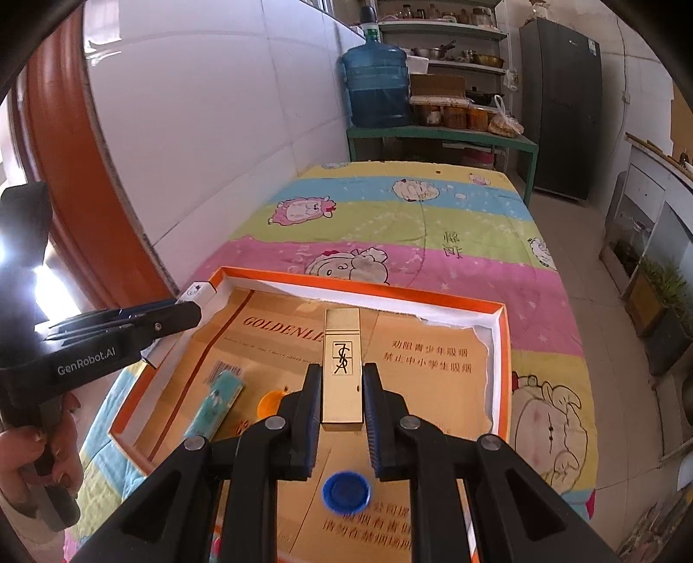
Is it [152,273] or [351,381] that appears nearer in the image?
[351,381]

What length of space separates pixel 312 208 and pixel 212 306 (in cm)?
24.9

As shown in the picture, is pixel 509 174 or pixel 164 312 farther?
pixel 509 174

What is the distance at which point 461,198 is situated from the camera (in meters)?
0.406

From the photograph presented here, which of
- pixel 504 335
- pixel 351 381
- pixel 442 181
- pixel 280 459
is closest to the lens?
pixel 280 459

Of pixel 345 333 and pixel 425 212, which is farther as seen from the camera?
pixel 425 212

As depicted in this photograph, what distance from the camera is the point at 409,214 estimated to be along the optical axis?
379 mm

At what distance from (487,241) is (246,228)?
0.378 m

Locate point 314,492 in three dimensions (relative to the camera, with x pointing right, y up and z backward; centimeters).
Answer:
(-2.0, -12.9, -14.7)

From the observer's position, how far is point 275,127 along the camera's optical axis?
19.44 inches

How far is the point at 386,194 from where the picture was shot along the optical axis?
439 mm

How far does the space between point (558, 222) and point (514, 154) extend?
0.911m

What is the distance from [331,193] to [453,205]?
22.4cm

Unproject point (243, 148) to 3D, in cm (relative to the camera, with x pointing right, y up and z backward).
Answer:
(-19.0, 29.0, -41.5)

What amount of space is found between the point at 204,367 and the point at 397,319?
0.190 meters

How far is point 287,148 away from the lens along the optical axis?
0.563m

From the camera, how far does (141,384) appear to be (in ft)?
0.627

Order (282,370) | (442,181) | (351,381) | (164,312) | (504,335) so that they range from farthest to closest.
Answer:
1. (442,181)
2. (282,370)
3. (504,335)
4. (164,312)
5. (351,381)

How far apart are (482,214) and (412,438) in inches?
15.79

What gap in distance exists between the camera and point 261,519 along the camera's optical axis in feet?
0.127

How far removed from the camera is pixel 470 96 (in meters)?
1.399

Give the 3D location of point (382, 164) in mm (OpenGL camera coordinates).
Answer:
(91, 331, -572)

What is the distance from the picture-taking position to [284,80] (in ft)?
1.548
